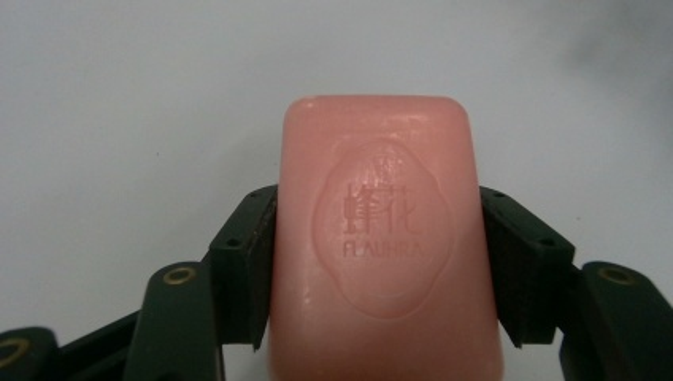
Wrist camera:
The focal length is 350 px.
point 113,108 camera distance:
15.2 centimeters
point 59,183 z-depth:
13.9 centimeters
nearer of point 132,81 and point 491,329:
point 491,329
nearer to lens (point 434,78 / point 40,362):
point 40,362
